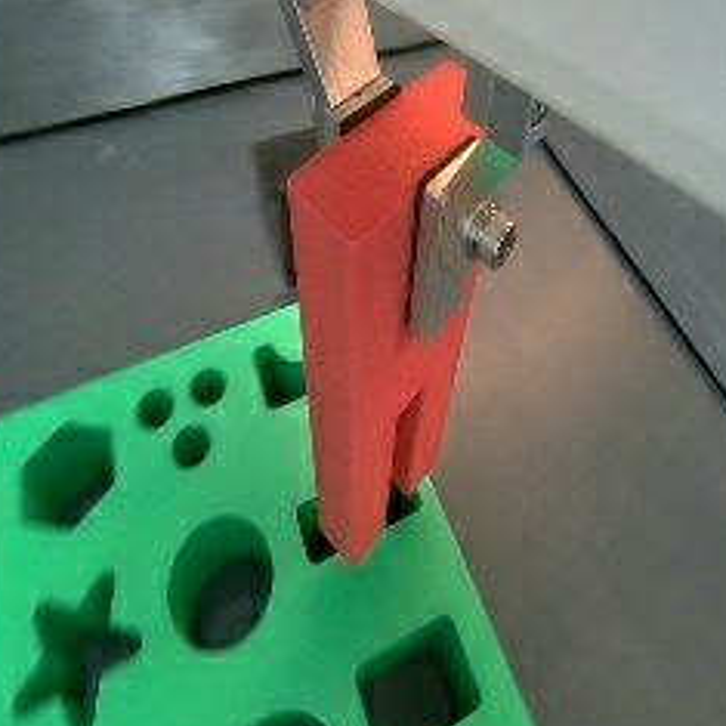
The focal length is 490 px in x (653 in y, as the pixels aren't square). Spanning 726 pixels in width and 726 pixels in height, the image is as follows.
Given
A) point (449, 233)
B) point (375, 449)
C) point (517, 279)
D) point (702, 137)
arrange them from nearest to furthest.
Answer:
point (702, 137), point (449, 233), point (375, 449), point (517, 279)

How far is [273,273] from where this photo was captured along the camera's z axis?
0.41m

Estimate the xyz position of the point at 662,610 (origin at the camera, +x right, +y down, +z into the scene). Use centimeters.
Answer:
(18.3, 11.3, 29.0)

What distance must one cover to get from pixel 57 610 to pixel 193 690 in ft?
0.26

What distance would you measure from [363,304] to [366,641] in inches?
6.19

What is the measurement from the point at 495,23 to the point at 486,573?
0.27 meters

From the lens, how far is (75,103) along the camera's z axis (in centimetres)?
48.2

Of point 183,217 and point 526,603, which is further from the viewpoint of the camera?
point 183,217

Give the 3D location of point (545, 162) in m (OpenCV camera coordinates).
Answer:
(0.183, -0.151, 0.485)

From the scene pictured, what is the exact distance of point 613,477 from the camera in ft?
1.08

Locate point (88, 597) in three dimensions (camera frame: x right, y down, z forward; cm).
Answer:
(-13.7, 8.8, 23.9)

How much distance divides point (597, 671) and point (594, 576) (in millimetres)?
43

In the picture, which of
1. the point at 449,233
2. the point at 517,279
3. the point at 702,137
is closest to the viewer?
the point at 702,137

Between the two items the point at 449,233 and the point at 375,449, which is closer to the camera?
the point at 449,233

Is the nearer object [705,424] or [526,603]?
[526,603]

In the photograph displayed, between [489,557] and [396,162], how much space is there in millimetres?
234

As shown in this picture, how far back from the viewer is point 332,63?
122mm

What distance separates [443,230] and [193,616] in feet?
0.78

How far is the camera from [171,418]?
0.929ft

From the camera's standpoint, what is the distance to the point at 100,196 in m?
0.44

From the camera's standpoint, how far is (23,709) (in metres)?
0.22

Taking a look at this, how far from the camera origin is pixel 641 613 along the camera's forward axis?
0.29 metres

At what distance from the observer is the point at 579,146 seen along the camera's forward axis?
0.47 metres
